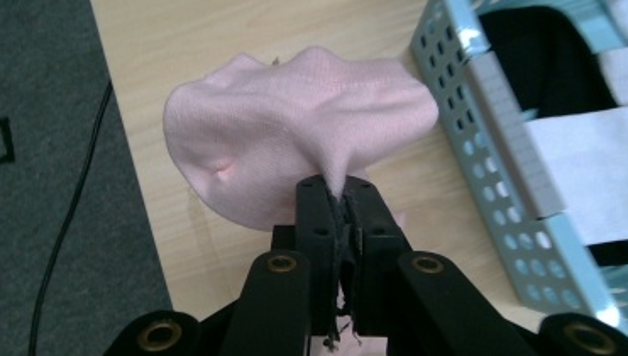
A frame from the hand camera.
Looking through the camera, the spot at pixel (623,270) is about 22.9 cm away.
The distance between the lens and the pink sock seen at (281,141) is 12.6 cm.
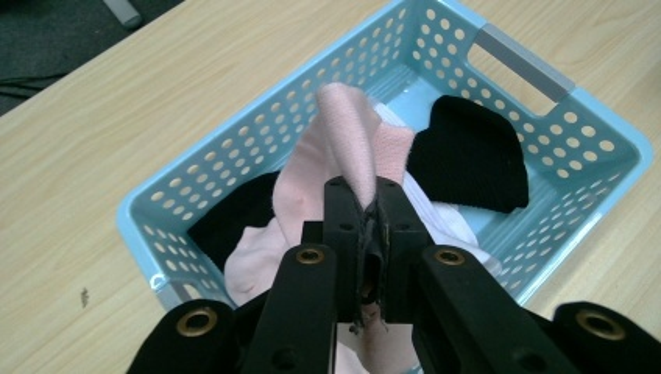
Looking through the camera, the blue basket seen at (544,117) is about 25.9 cm away.
The distance between the lens and the pink sock seen at (348,130) is 11.4 cm.
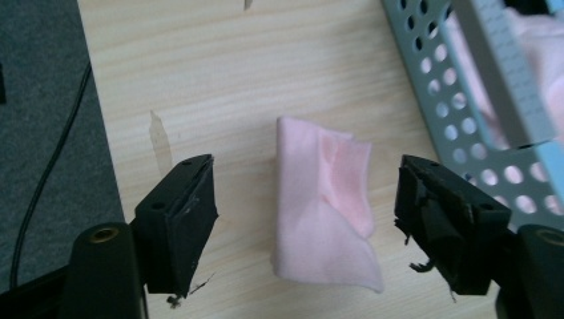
Looking through the camera, the blue basket seen at (476,116) is about 15.2 cm away.
The distance between the lens and the spot at pixel (36,242) is 74.1 cm.
